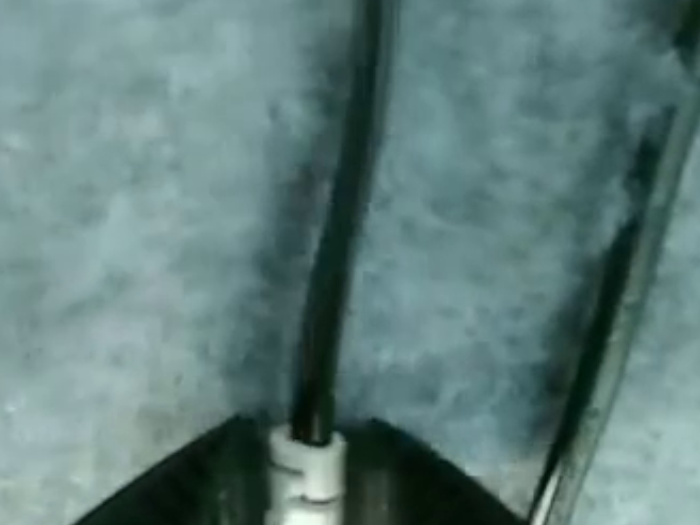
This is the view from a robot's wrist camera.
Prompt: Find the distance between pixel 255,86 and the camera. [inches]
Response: Measured from the camera, pixel 255,86 is 4.2 inches away.

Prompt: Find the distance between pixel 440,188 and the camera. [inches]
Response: Measured from the camera, pixel 440,188 is 4.4 inches away.

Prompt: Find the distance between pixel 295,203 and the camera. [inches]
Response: Measured from the camera, pixel 295,203 is 4.5 inches away.

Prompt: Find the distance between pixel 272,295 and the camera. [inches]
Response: Measured from the camera, pixel 272,295 is 4.7 inches away.

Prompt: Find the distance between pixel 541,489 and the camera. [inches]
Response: Measured from the camera, pixel 541,489 is 5.0 inches away.

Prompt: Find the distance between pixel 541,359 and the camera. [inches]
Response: Measured from the camera, pixel 541,359 is 4.7 inches away.

